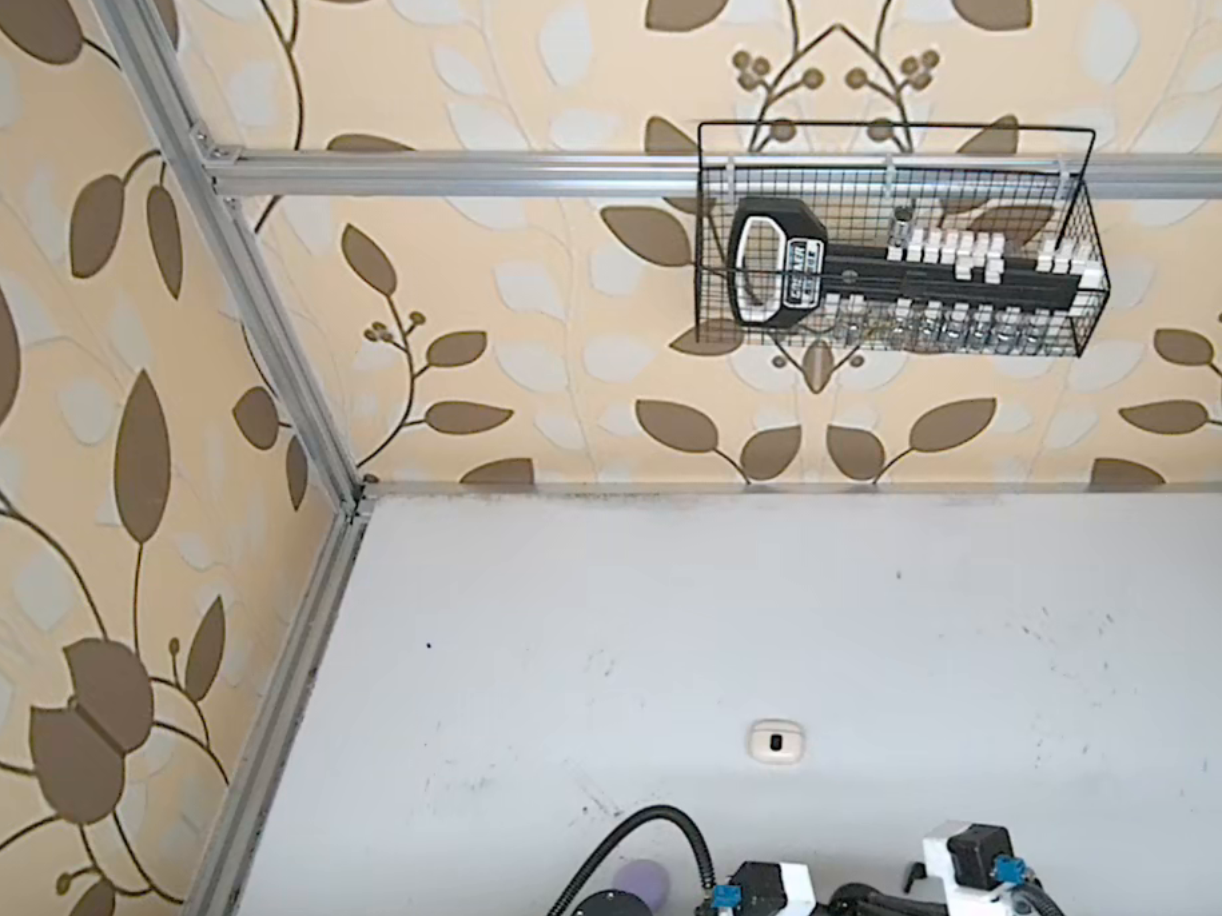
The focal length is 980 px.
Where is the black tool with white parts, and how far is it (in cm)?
(783, 273), 85.7 cm
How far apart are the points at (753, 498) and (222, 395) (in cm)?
59.7
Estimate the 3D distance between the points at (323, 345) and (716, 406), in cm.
44.8
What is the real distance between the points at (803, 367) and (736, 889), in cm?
68.2
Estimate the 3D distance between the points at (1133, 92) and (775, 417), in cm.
49.4
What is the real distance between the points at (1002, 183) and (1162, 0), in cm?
18.6
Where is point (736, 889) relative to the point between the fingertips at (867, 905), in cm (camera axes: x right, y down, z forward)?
-9.0, -3.2, -6.9
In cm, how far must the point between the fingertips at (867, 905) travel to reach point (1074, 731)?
41.8
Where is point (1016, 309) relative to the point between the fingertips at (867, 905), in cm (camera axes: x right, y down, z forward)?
15.5, -47.1, 18.7
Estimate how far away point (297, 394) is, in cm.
113.6
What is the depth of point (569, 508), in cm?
121.7
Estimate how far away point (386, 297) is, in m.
1.062
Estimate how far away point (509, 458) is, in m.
1.227
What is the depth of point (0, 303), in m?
0.715
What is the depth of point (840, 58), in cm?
86.2
